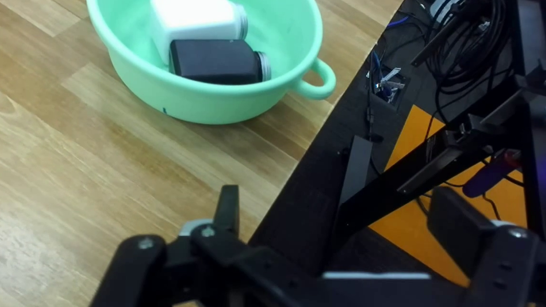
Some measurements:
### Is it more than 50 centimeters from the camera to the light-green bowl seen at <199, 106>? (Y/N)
N.

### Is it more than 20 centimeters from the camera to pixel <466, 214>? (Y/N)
N.

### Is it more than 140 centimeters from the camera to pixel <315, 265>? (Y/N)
N.

